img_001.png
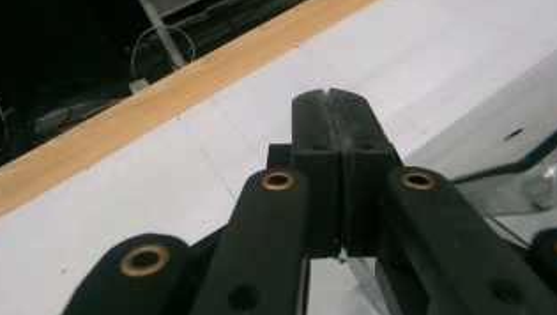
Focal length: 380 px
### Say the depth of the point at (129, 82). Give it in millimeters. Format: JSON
{"result_mm": 1593}

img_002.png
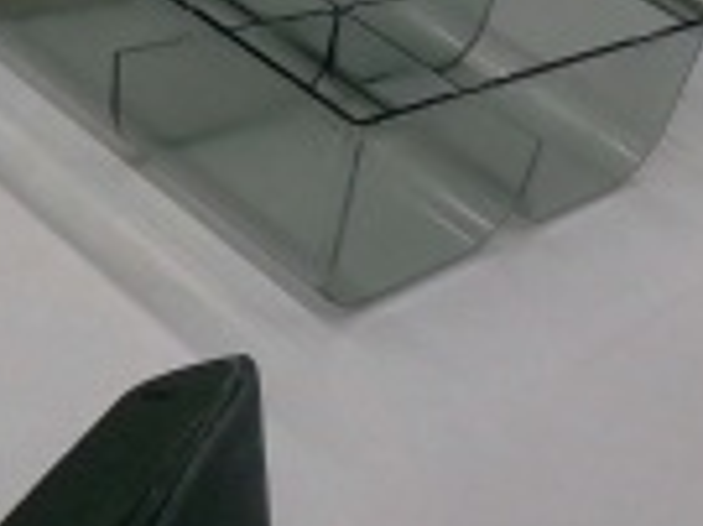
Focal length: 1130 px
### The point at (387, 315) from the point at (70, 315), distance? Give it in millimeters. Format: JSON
{"result_mm": 58}

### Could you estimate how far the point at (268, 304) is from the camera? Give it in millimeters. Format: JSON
{"result_mm": 221}

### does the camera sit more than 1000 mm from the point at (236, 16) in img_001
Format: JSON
{"result": true}

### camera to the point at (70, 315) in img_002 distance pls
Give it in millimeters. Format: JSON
{"result_mm": 208}

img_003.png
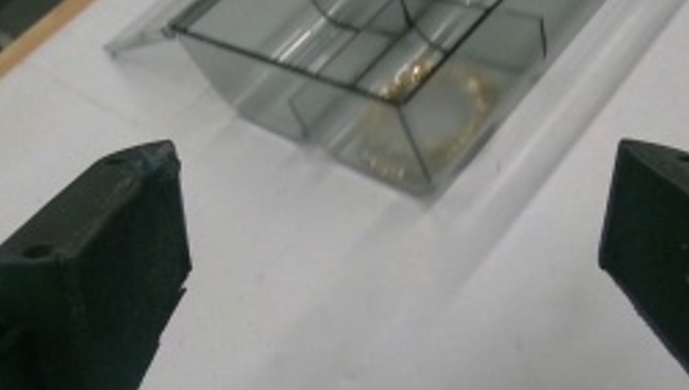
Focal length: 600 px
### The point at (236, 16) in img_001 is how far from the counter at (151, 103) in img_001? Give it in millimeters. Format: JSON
{"result_mm": 1612}

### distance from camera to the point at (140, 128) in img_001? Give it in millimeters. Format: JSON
{"result_mm": 357}

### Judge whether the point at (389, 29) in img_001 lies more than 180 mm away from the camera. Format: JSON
{"result": true}

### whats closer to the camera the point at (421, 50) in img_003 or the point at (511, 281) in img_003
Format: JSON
{"result": "point at (511, 281) in img_003"}

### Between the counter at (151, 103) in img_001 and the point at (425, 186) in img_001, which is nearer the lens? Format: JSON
{"result": "point at (425, 186) in img_001"}

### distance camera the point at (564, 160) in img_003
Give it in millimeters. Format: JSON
{"result_mm": 178}

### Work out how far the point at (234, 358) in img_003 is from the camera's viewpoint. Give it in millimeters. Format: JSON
{"result_mm": 177}

